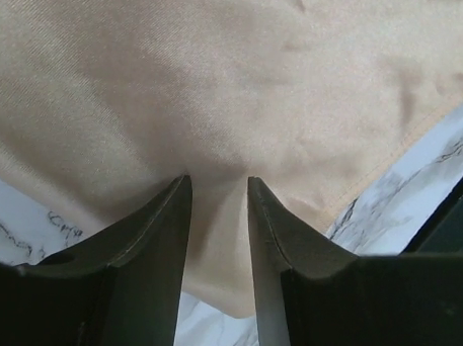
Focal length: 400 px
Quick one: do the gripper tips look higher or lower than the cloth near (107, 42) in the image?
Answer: lower
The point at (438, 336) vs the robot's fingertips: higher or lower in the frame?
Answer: lower
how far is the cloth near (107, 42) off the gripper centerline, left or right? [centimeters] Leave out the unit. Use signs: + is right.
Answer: -3.0
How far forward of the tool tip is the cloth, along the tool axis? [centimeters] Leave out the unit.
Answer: 1.8
